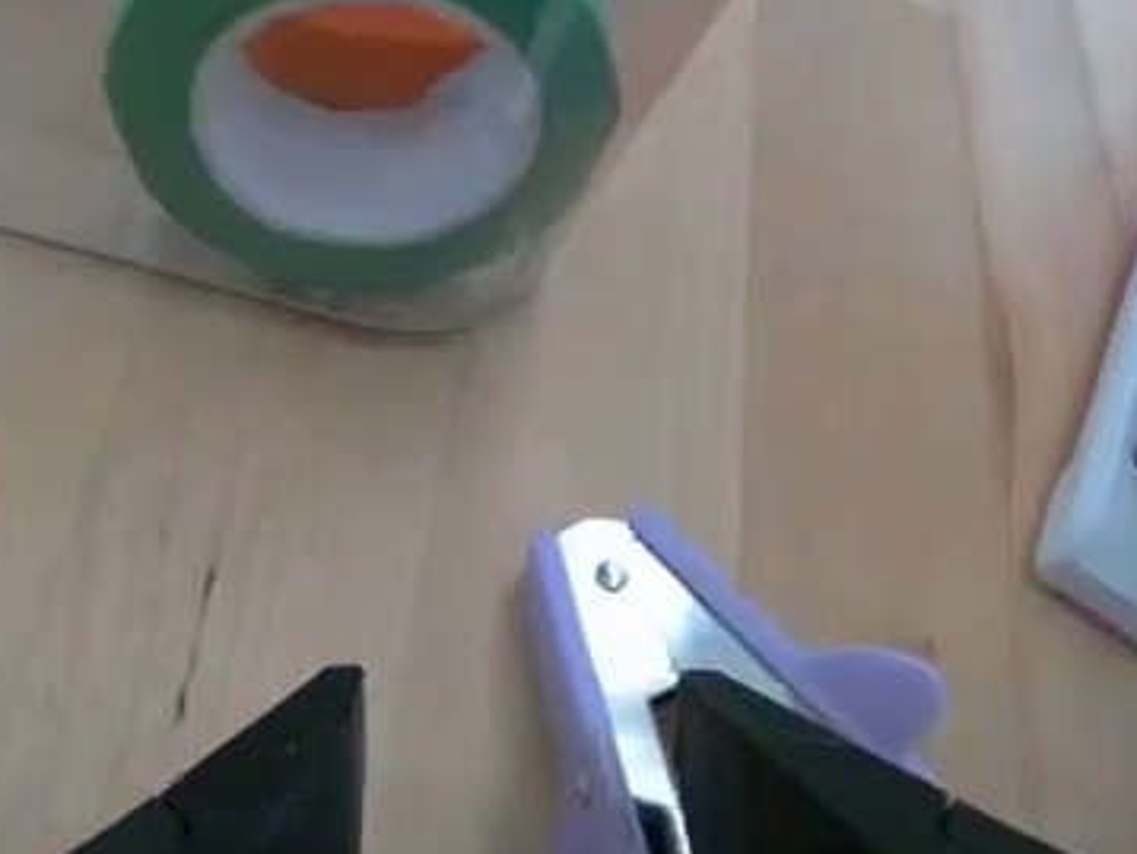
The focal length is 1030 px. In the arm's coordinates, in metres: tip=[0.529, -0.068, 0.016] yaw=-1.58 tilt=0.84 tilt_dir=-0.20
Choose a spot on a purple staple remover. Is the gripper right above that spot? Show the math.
Purple staple remover: pixel (639, 611)
Going straight down, the gripper lands at: (474, 770)
Offset right in the image: about 0.019 m
Offset up in the image: about 0.019 m
Image right, in the arm's axes = (cos(yaw), sin(yaw)) = (cos(-1.58), sin(-1.58)) = (-0.009, -1.000)
Image up, in the arm's axes = (-sin(yaw), cos(yaw)) = (1.000, -0.009)
Move = offset right * image right + offset up * image up = 0.019 * (-0.009, -1.000) + 0.019 * (1.000, -0.009) = (0.019, -0.019) m
Target = tip + move = (0.529, -0.068) + (0.019, -0.019) = (0.548, -0.087) m
Length of the move = sqrt(0.019^2 + (-0.019)^2) = 0.027 m
Lined up (within 0.02 m)? 0.027 >= 0.02, so no
